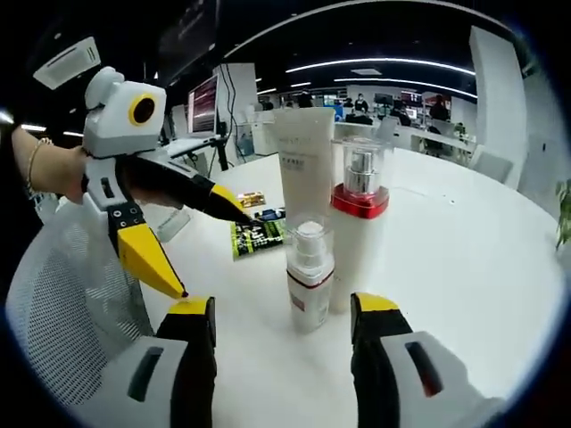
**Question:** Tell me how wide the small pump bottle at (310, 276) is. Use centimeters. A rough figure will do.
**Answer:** 3 centimeters

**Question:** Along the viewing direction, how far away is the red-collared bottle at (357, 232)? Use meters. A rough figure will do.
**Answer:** 0.12 meters

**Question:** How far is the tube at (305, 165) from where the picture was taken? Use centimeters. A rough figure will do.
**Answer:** 15 centimeters

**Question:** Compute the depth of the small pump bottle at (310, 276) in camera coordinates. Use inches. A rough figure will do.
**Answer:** 5 inches

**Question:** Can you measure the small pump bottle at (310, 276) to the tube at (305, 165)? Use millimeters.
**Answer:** 87 millimeters

